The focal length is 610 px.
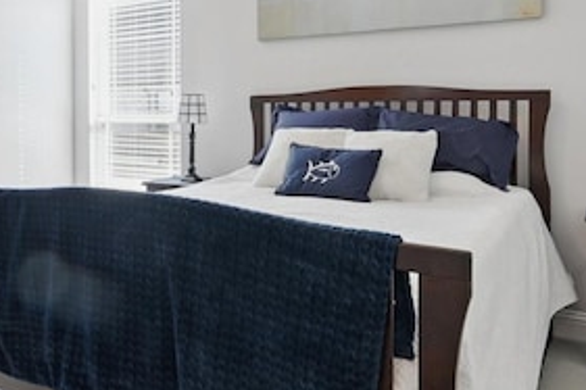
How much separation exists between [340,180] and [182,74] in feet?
5.95

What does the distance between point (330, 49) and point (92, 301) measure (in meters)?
2.41

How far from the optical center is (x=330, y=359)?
1293mm

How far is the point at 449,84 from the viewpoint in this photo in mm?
3314

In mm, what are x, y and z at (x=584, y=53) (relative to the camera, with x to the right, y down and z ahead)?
(1319, -675, 3050)

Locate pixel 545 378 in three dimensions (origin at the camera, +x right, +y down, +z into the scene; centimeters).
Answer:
(97, 71, 280)

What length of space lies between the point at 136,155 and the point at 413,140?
227 centimetres

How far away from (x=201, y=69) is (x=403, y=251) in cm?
301

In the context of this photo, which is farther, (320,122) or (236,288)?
(320,122)

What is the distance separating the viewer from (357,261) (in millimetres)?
1250

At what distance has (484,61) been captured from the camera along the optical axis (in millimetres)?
3232

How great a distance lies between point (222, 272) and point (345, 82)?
237 centimetres

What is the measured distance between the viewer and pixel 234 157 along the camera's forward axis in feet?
12.9

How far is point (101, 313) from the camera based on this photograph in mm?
1573

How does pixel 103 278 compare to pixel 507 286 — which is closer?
pixel 103 278

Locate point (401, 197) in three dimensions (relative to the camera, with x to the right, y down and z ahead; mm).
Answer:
(431, -5, 2712)

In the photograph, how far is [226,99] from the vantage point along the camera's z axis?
12.9ft

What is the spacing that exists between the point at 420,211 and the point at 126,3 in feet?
9.41

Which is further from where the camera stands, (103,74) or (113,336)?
(103,74)

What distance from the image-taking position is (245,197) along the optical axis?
2.68m

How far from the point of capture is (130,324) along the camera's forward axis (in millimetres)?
1538

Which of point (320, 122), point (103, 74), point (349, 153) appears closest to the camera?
point (349, 153)

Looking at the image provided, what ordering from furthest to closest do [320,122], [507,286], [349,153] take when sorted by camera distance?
[320,122]
[349,153]
[507,286]
